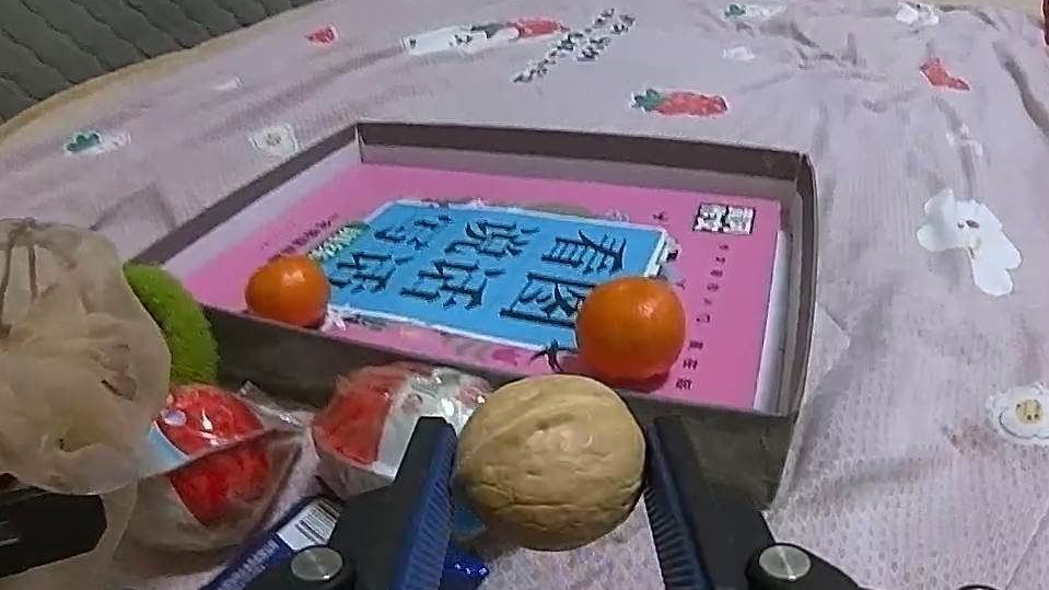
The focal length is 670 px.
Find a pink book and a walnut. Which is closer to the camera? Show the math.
Pink book: pixel (539, 253), depth ~ 33.4 cm
Walnut: pixel (550, 447), depth ~ 10.7 cm
Comparison: 10.7 < 33.4
Closer to the camera: walnut
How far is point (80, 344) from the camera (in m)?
0.126
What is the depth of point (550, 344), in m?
0.268
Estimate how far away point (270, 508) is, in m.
0.205
